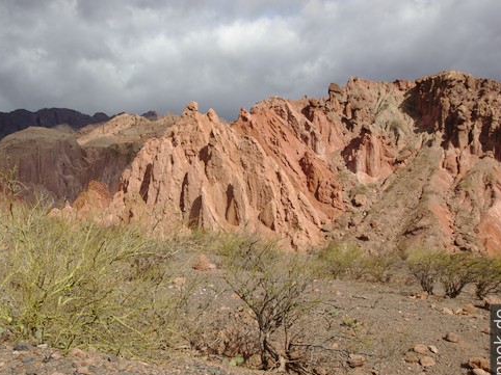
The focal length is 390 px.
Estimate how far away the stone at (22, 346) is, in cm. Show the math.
Edges: (13, 347), (32, 346)
Actual size ≈ 24.4 cm
Size in pixels = sqrt((32 - 13)^2 + (347 - 346)^2) = 19 px
Distance = focal length * actual size / size in pixels = 390 * 24.4 / 19 = 500.8 cm
